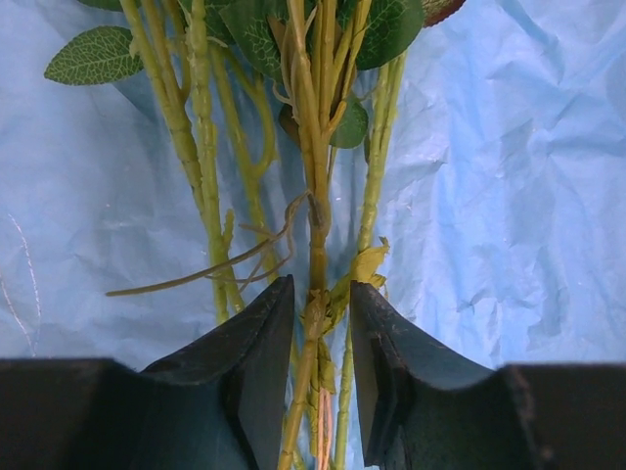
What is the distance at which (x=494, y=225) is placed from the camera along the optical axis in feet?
0.62

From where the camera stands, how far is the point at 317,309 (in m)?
0.15

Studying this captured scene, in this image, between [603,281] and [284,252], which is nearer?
[284,252]

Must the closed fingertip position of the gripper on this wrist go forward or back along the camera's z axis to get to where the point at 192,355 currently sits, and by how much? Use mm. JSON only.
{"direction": "back", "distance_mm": 69}

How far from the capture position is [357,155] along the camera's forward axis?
0.555 feet

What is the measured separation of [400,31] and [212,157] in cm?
7.9

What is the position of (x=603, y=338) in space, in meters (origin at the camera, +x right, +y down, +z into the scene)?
(0.141, 0.050, 0.196)

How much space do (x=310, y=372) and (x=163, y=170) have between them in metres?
0.10

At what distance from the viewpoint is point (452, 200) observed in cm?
18.3

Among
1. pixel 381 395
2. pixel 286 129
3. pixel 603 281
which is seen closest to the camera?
pixel 381 395

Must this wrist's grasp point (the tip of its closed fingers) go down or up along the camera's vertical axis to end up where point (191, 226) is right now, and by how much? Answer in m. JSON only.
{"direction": "up", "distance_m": 0.024}

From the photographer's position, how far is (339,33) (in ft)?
0.46

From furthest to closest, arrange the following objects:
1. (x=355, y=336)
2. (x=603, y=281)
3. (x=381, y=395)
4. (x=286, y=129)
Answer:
(x=603, y=281) → (x=286, y=129) → (x=355, y=336) → (x=381, y=395)

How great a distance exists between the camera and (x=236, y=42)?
142 mm

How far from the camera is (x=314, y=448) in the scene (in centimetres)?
16.8

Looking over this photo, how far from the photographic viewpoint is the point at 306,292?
0.17m

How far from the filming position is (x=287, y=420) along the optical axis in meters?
0.17

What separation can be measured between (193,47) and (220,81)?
0.074 feet

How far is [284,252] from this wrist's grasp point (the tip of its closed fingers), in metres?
0.03

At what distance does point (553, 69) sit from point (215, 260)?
17.4 centimetres

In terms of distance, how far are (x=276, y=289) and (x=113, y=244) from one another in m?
0.08

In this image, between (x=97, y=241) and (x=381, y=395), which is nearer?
(x=381, y=395)

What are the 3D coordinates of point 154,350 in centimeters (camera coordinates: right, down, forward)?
(-6.3, 4.6, 16.8)

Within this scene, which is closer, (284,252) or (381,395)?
(381,395)

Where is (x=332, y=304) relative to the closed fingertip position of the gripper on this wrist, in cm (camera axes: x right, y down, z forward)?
(0.4, 0.6, 1.2)

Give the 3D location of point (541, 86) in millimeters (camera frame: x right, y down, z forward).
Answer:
(106, -69, 192)

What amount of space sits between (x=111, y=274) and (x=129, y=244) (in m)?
0.01
